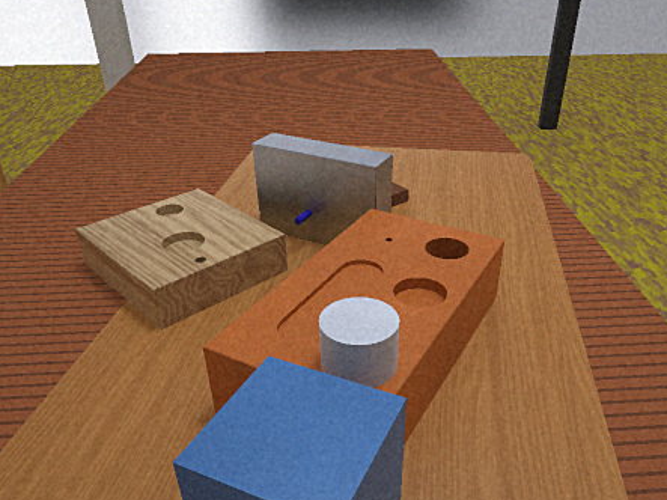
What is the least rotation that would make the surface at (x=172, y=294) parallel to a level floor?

90°.

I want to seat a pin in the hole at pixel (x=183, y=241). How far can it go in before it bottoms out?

0.6 cm.

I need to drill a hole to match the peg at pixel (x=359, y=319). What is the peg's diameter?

3.5 cm.

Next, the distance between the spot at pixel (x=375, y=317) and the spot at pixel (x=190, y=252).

17.5 cm.

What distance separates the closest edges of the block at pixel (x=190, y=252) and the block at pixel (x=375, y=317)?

4.7 cm.

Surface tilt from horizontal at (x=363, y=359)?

90°.

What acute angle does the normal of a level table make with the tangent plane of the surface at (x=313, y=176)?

0°.

